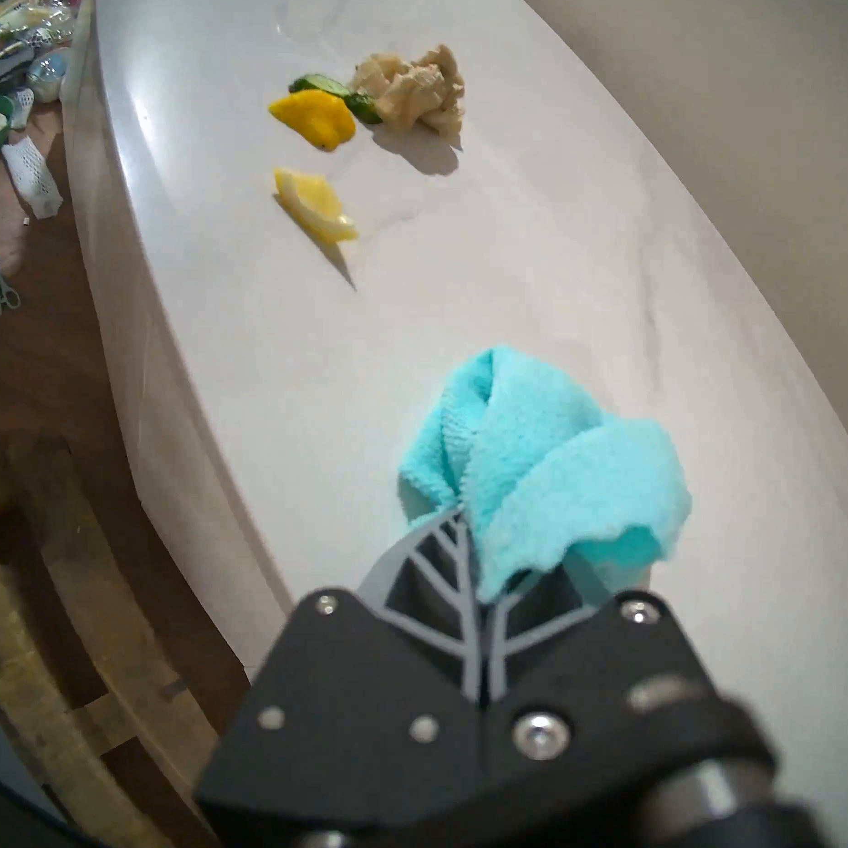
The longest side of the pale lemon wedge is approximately 3 cm.
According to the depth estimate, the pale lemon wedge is 15 cm from the camera.
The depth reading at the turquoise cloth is 9 cm.
